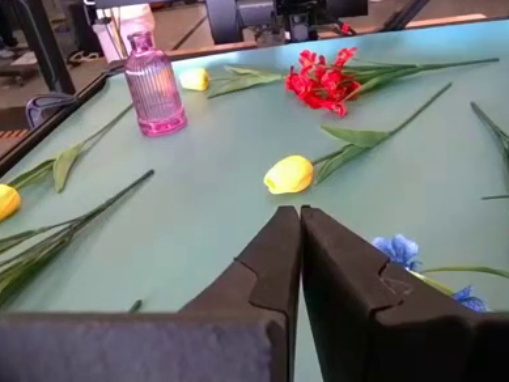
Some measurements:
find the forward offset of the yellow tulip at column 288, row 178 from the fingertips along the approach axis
254 mm
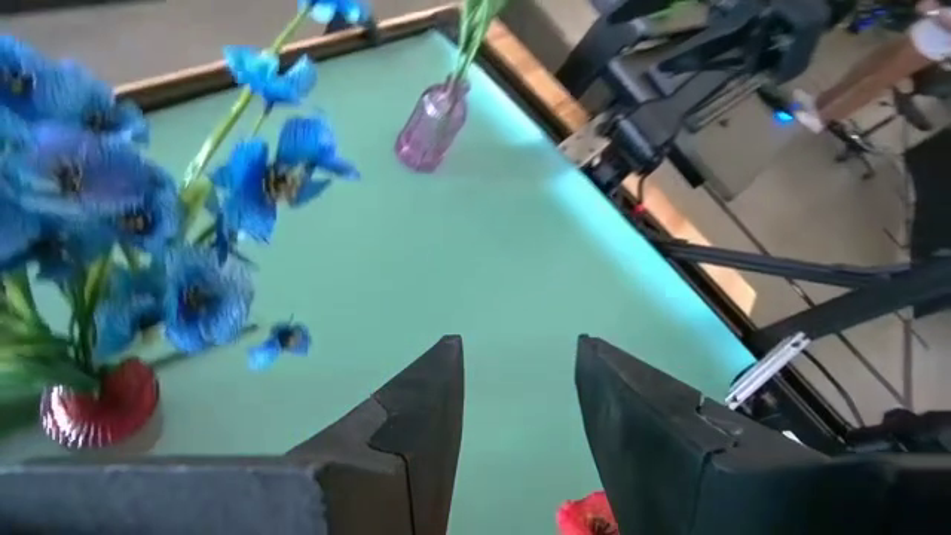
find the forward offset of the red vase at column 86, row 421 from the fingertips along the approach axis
133 mm
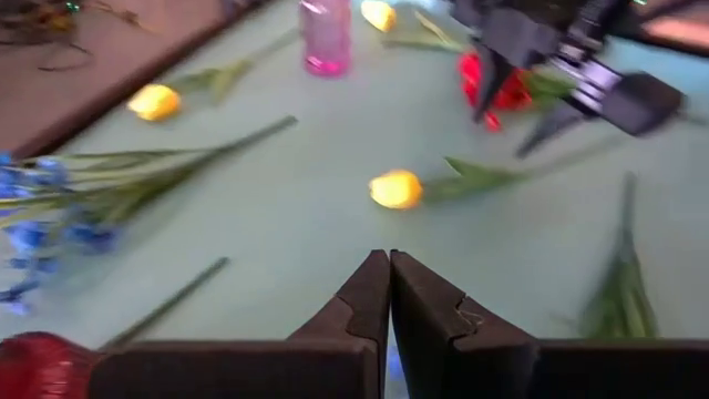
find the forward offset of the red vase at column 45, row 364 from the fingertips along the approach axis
40 mm
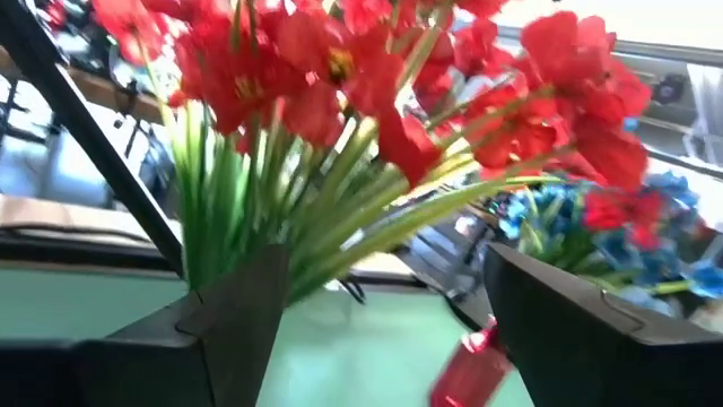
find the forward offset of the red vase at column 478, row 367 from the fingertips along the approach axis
210 mm
